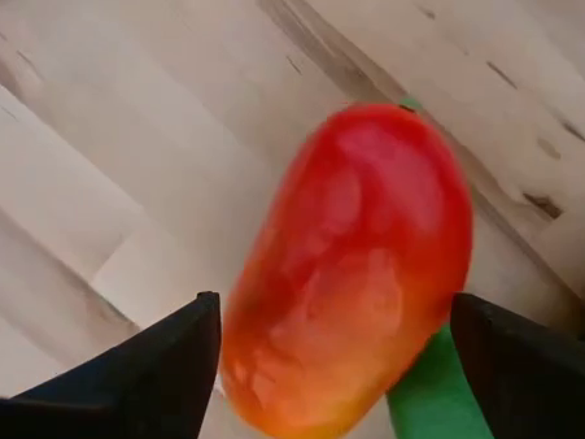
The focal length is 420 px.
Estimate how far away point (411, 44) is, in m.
0.13
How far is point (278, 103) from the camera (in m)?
0.14
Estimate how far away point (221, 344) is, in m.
0.10
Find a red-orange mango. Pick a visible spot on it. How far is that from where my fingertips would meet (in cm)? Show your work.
Where the fingertips would meet: pixel (345, 307), depth ≈ 10.9 cm
Red-orange mango: pixel (344, 272), depth ≈ 10.0 cm
Forward = object depth − fingertip depth = 10.0 − 10.9 = -0.9 cm
Right of the fingertips ≈ -0.1 cm
Down from the fingertips ≈ -1.0 cm
Total distance = √(forward² + right² + down²) = √((-0.9)² + (-0.1)² + (-1.0)²) = 1.3 cm
